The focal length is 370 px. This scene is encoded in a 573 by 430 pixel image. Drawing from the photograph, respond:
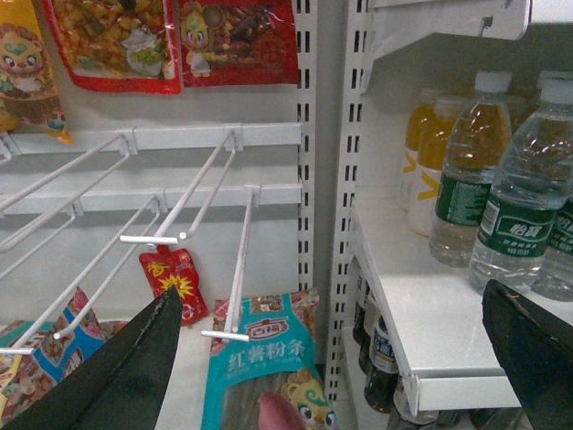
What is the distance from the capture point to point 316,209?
637 mm

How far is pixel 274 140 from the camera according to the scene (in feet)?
1.737

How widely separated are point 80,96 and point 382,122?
0.423 metres

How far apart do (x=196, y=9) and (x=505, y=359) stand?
463 mm

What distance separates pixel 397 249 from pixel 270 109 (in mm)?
265

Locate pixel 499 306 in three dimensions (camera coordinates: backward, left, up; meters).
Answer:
(-0.091, -0.054, -0.023)

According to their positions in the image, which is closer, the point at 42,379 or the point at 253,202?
the point at 42,379

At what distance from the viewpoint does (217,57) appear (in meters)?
0.448

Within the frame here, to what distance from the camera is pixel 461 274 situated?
430 mm

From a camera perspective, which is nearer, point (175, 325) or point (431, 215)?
point (175, 325)

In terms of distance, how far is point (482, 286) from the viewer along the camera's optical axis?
39.0 cm

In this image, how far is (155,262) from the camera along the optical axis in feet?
2.092

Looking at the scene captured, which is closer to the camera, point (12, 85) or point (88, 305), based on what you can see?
point (88, 305)

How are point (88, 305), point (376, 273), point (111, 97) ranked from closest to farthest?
point (88, 305), point (376, 273), point (111, 97)

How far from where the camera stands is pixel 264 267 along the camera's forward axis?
0.674 m

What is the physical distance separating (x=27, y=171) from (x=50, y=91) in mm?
151

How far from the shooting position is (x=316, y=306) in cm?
68.2

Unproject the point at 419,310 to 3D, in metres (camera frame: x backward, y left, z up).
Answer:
(-0.379, -0.138, -0.100)

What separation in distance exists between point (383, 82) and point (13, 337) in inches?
28.10

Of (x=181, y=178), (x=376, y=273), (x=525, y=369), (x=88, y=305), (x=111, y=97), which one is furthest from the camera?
(x=181, y=178)

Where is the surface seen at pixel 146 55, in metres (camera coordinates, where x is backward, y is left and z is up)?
(-0.452, 0.169, 0.193)

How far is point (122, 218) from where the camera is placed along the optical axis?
1.964 ft

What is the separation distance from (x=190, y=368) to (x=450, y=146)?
0.511m
